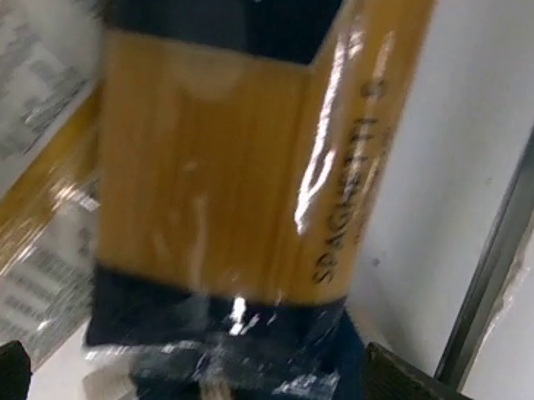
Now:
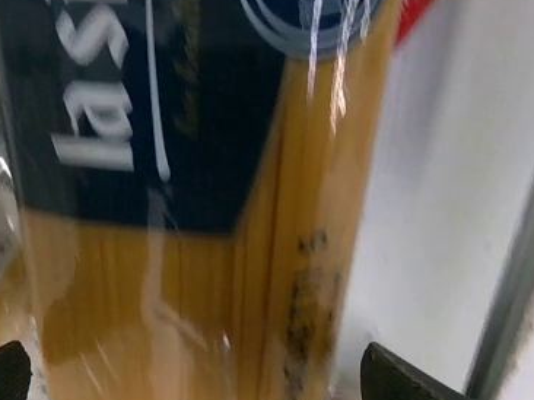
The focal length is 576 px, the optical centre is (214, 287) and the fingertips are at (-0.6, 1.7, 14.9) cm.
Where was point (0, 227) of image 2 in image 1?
[83, 60]
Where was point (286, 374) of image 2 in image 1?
[330, 228]
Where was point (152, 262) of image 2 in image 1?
[229, 88]
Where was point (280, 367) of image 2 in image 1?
[326, 218]
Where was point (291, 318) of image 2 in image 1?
[344, 167]
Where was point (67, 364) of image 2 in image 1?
[125, 199]
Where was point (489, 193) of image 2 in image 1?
[497, 127]
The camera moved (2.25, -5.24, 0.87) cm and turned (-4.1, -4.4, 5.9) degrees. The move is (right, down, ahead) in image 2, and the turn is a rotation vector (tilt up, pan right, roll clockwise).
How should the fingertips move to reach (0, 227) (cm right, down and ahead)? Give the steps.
Match in image 1: (83, 60)
Lens distortion: small
With the camera's turn undone = (83, 60) rotated by (4.1, 4.4, -5.9) degrees = (101, 28)
Shift in y = 28 − 227 = -199 px
Pixels from centre = 28 − 287 = -259 px
Depth = (focal length × move down − pixels from centre × move ahead) / shift = (576 × (-5.24) − (-259) × 0.87) / (-199) = (-3018.24 − (-225.33)) / (-199) = -2792.91 / (-199) = 14.0 cm
Right of the camera = (x − centre x) × depth / focal length = (0 − 214) × 14.0 / 576 = -5.2 cm
Down from the camera = (y − centre y) × depth / focal length = (227 − 287) × 14.0 / 576 = -1.5 cm
Offset = (right, down, depth) − fingertips = (-5.2, -1.5, 14.0) − (-0.6, 1.7, 14.9) = (-4.6, -3.2, -0.9) cm
Between the fingers? no
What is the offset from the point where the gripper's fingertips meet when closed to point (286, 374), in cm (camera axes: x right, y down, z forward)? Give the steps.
Match in image 1: (330, 228)
Lens distortion: small
With the camera's turn undone = (330, 228) rotated by (4.1, 4.4, -5.9) degrees = (369, 170)
Shift in y = 170 − 374 = -204 px
Pixels from centre = 170 − 287 = -117 px
Depth = (focal length × move down − pixels from centre × move ahead) / shift = (576 × (-5.24) − (-117) × 0.87) / (-204) = (-3018.24 − (-101.79)) / (-204) = -2916.45 / (-204) = 14.3 cm
Right of the camera = (x − centre x) × depth / focal length = (286 − 214) × 14.3 / 576 = 1.8 cm
Down from the camera = (y − centre y) × depth / focal length = (374 − 287) × 14.3 / 576 = 2.2 cm
Offset = (right, down, depth) − fingertips = (1.8, 2.2, 14.3) − (-0.6, 1.7, 14.9) = (2.4, 0.5, -0.6) cm
Between the fingers? maybe
